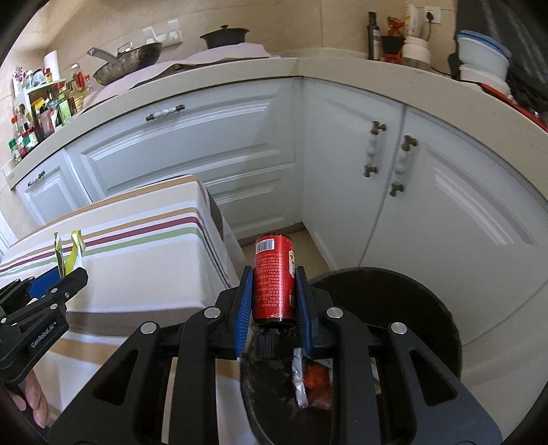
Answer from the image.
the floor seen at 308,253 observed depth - 90.9 centimetres
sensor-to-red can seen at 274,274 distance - 10.6 centimetres
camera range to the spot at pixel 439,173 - 24.2 centimetres
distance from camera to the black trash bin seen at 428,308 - 21.4 centimetres
